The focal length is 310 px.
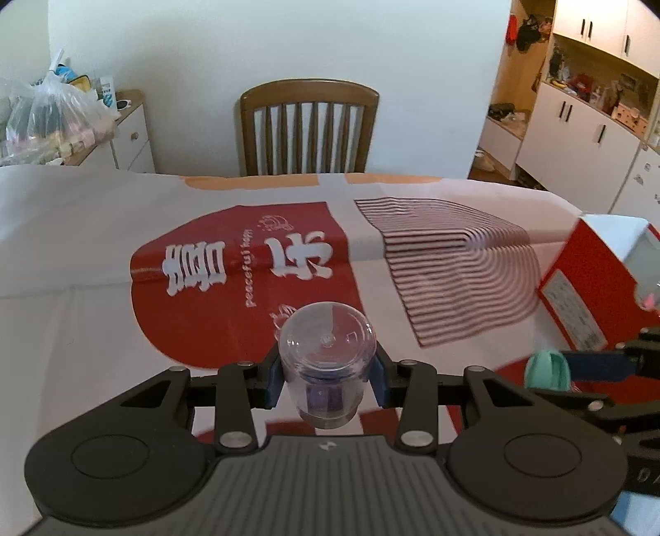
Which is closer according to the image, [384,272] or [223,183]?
[384,272]

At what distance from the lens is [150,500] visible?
0.036 meters

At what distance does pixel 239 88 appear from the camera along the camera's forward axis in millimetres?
801

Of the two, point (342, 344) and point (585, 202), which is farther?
point (585, 202)

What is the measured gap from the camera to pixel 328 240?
29.5cm

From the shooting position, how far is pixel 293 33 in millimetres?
708

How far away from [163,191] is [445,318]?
37.4cm

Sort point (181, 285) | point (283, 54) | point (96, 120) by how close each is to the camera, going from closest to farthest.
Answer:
point (181, 285) → point (96, 120) → point (283, 54)

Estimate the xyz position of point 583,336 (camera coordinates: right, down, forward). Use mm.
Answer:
(258, 62, 225)

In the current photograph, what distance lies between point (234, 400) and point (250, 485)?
1.39 inches

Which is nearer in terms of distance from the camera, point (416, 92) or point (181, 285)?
point (181, 285)

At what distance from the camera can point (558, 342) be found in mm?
245

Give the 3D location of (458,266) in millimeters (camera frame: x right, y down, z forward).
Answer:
(137, -8, 303)

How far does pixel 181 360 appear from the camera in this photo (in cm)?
21.0

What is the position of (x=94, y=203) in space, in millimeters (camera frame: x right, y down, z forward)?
(-326, -99, 335)

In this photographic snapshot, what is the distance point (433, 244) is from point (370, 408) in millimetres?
188

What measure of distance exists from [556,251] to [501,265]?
0.131 meters

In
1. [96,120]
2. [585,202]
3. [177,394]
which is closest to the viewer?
[177,394]

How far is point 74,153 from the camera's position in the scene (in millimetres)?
417

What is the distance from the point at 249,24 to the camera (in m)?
0.657

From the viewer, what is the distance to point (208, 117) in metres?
0.846

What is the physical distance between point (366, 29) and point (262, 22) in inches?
12.69

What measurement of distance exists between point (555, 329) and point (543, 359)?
17.8cm
